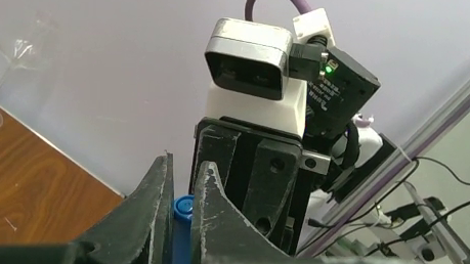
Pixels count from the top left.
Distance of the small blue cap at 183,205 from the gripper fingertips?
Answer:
Roughly 1.6 centimetres.
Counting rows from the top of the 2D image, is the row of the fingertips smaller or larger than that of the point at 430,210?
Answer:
Smaller.
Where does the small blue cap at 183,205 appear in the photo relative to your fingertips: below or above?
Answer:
Below.
